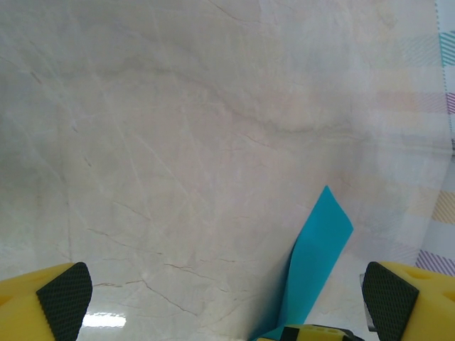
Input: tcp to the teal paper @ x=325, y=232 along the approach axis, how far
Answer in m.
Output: 0.178 m or so.
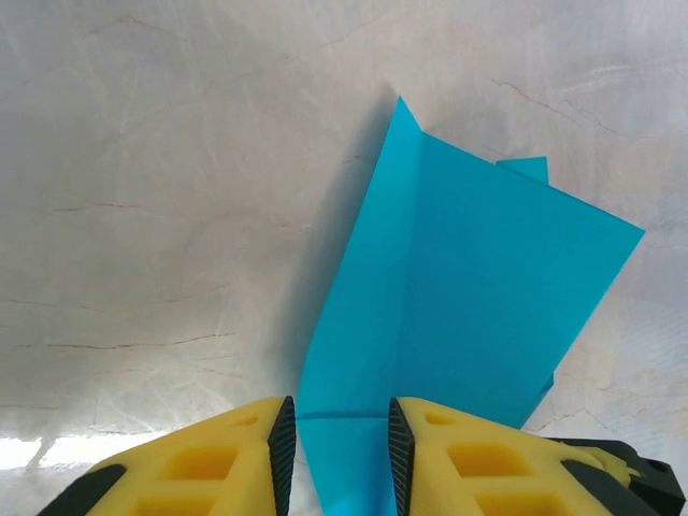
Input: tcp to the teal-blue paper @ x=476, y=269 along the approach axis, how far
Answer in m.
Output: 0.058 m or so.
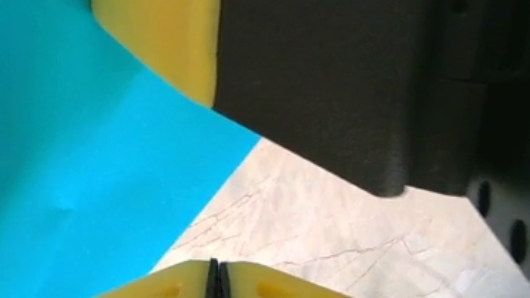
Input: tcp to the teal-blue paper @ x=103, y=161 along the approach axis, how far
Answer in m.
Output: 0.041 m or so.
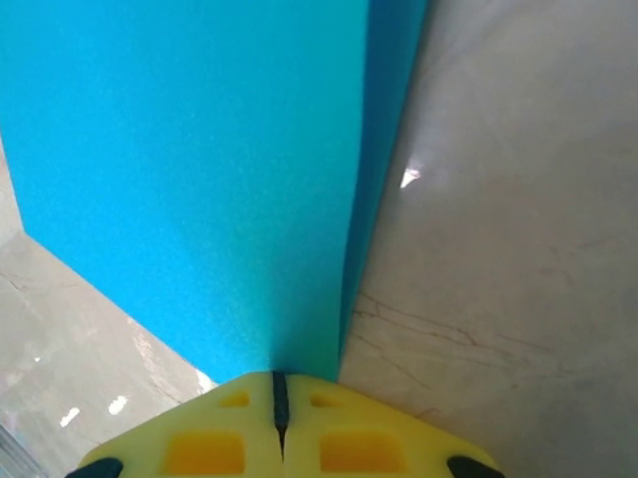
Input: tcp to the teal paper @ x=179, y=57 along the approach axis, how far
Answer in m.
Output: 0.010 m or so.
